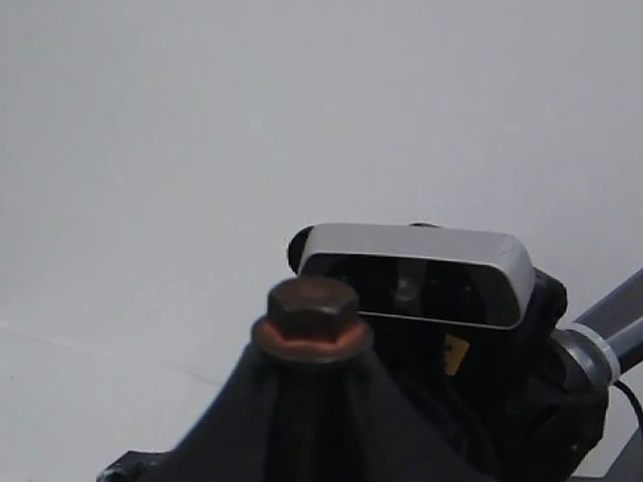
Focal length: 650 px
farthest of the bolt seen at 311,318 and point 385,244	point 385,244
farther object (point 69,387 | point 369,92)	point 69,387
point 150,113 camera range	61.7 centimeters
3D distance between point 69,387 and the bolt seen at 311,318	70.2 centimeters
